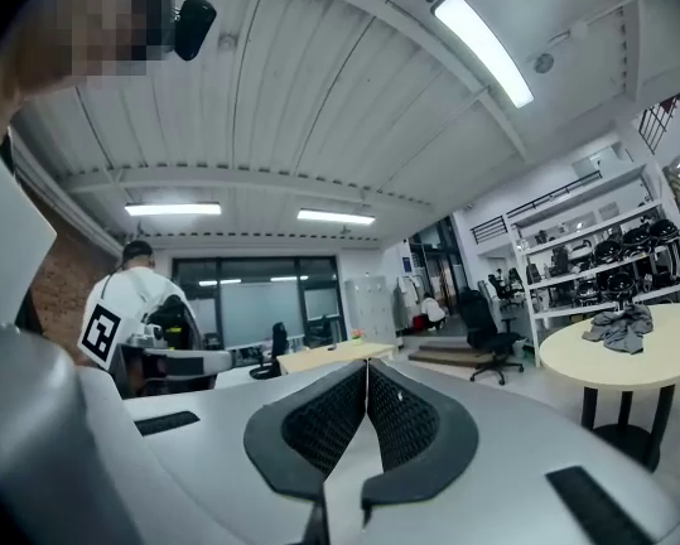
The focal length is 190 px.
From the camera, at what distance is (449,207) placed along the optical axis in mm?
2977

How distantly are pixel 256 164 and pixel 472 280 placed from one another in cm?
728.9

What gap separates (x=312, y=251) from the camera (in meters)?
4.232

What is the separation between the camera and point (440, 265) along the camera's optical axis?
5970 millimetres

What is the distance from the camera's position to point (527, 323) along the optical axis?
271.7cm

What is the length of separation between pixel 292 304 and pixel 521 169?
15.720ft

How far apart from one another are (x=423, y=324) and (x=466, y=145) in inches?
162.02

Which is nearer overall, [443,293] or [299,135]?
[299,135]

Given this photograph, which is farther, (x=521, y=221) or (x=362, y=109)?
(x=521, y=221)

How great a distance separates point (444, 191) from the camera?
282.5 centimetres

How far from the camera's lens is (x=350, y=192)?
250.7 centimetres

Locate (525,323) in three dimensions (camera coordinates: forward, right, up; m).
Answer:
(2.757, 3.738, -1.079)

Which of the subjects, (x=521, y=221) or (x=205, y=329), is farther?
(x=205, y=329)

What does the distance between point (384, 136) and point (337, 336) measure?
3.909m

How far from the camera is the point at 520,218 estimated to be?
1637 millimetres

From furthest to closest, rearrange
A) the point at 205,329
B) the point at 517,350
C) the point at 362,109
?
the point at 205,329
the point at 517,350
the point at 362,109

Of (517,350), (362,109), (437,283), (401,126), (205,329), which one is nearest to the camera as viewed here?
(362,109)

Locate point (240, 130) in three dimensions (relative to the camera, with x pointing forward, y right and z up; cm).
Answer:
(144.6, -95.9, 129.8)

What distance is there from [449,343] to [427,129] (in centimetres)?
333.3

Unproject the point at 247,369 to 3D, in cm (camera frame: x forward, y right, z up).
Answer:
(324.7, -175.9, -179.6)

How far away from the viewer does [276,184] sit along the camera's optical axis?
6.827 feet

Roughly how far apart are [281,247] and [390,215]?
2291 mm

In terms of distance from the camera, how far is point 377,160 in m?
2.098
